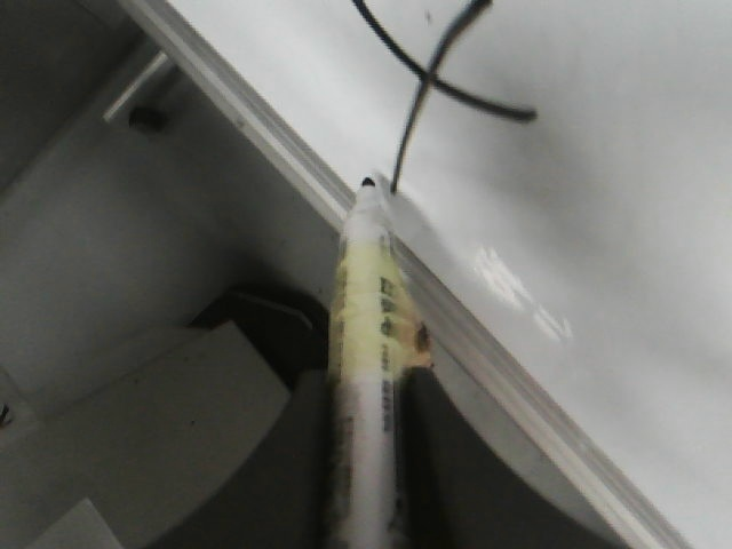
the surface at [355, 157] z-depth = 19 centimetres.
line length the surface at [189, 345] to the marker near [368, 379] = 72 centimetres.
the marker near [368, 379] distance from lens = 11 centimetres.
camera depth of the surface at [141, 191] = 115 centimetres.
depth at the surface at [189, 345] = 78 centimetres.
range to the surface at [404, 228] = 20 centimetres.
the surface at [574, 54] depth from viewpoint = 12 centimetres.
